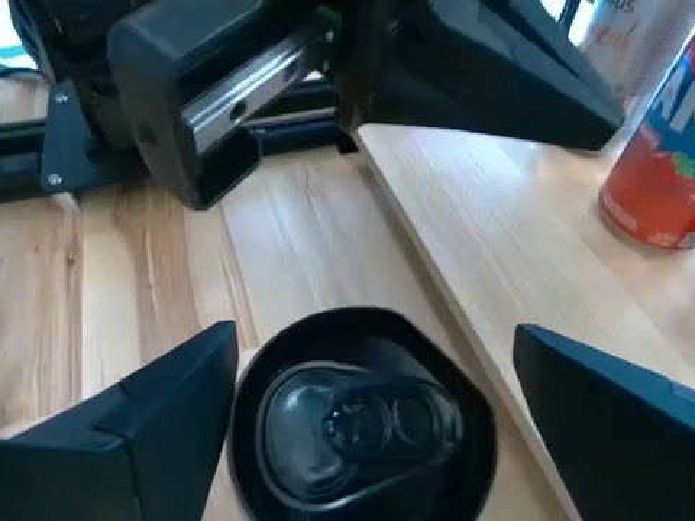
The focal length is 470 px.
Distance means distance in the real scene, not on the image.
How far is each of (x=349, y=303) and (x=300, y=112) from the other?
0.195m

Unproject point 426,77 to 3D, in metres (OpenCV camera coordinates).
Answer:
(0.024, -0.055, 0.141)

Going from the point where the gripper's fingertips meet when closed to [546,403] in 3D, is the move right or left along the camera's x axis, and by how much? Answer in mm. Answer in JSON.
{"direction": "right", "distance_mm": 29}

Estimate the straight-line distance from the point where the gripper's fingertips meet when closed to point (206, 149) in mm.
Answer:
64

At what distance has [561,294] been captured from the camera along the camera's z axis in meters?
0.258

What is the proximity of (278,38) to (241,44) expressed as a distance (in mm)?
12

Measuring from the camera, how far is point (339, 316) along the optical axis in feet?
0.372

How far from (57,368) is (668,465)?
29.1cm

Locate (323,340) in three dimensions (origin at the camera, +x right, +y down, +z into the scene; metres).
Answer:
(-0.006, 0.019, 0.111)

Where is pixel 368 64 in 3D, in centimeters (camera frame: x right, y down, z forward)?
(0.6, -5.6, 13.3)

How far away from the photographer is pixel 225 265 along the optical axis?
0.317 m

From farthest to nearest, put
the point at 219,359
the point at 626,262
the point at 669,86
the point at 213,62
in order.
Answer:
the point at 626,262 → the point at 669,86 → the point at 213,62 → the point at 219,359

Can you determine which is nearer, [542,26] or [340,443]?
[340,443]

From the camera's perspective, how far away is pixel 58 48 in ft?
0.900

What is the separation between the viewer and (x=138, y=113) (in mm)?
103

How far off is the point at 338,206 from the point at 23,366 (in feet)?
0.741

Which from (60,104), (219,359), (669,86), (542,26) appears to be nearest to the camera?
(219,359)

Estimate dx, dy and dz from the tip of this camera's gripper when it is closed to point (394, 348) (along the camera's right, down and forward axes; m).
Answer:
(0.002, 0.002, 0.003)

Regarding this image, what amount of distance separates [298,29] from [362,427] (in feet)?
0.336

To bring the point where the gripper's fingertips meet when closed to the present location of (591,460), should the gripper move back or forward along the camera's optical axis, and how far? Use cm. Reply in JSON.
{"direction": "back", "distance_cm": 3.0}

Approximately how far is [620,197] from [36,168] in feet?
1.285

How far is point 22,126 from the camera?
373mm

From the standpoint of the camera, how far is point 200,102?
11.0cm

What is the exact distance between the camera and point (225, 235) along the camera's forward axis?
1.099 feet

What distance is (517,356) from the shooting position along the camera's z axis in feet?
0.344

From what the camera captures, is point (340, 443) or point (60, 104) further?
point (60, 104)

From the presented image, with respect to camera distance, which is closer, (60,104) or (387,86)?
(387,86)
